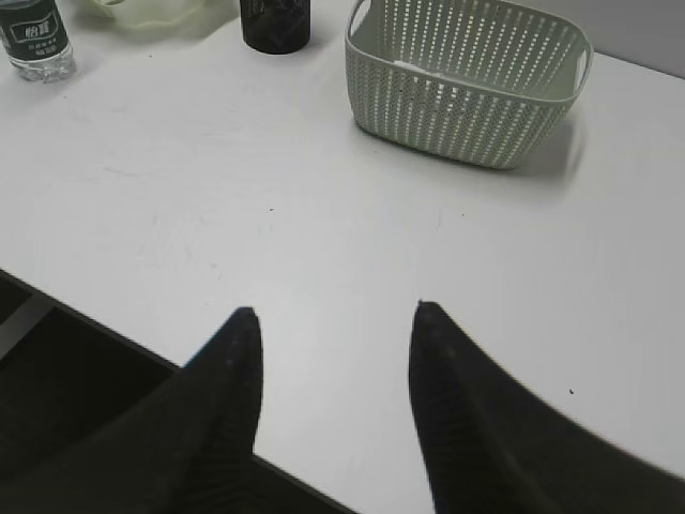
the basket located at (493, 107) approach depth from the fingertips	327 millimeters.
the basket located at (493, 107) lateral side vs the fingertips	Right.
